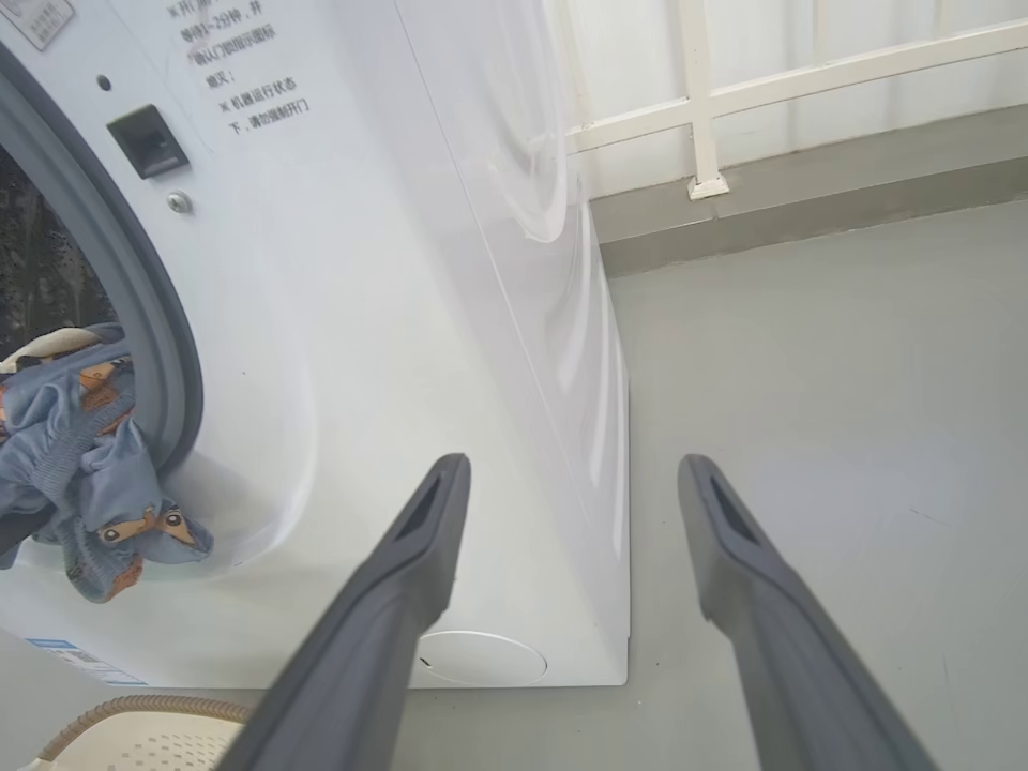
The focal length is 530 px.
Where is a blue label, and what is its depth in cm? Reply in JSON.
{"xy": [75, 655], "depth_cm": 48.4}
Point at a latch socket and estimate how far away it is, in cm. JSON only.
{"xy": [149, 140], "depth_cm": 18.2}
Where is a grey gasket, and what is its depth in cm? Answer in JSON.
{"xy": [151, 322], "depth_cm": 23.4}
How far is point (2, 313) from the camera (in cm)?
42.9
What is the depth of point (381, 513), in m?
0.279
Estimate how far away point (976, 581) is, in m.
0.415
